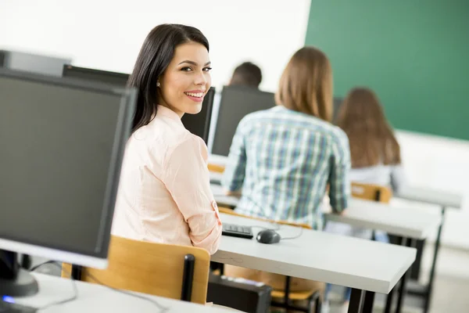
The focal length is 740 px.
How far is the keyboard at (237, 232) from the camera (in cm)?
255.5
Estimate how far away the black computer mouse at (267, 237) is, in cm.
249.0
